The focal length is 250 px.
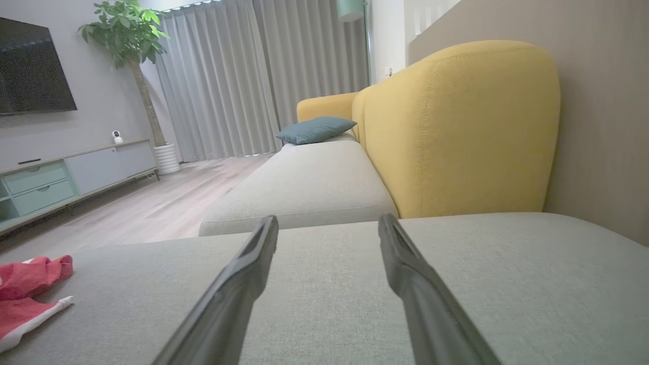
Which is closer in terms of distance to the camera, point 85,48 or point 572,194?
point 572,194

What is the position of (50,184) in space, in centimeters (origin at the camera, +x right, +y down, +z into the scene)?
(-205.5, -14.0, 178.5)

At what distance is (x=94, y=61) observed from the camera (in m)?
2.546

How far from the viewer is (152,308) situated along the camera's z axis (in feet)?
0.988

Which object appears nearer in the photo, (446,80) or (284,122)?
(446,80)

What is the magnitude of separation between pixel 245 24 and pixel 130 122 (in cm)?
193.5

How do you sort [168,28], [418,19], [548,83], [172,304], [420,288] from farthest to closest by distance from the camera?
[168,28], [418,19], [548,83], [172,304], [420,288]

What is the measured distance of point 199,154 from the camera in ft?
12.829

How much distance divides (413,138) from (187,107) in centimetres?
405.8

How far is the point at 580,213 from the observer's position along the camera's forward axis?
48.4cm

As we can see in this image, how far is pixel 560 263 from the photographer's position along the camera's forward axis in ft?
0.965

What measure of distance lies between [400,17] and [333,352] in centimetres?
204.7

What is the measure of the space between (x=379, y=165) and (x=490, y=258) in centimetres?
71.2

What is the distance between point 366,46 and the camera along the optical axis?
3.267 meters

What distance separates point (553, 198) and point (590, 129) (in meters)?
0.161

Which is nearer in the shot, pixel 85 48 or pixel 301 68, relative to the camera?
pixel 85 48

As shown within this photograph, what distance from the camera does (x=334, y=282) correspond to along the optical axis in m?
0.303

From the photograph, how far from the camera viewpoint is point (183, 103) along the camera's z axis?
3.663 metres

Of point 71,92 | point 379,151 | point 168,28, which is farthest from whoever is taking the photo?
point 168,28

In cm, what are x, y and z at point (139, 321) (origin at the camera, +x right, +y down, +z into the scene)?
(-21.5, 13.8, 28.4)

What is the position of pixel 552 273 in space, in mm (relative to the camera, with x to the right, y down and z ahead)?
(263, 81, 278)

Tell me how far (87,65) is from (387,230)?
3727 mm

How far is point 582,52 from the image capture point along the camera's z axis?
1.457 feet
